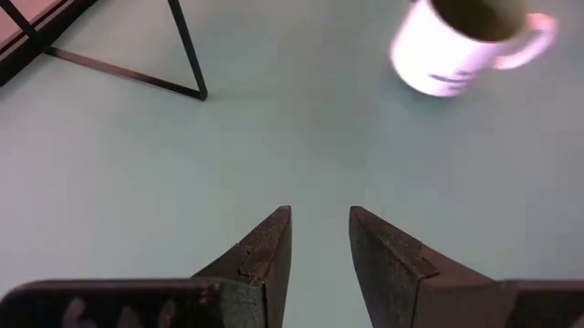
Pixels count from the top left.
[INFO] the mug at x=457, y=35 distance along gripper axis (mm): 178
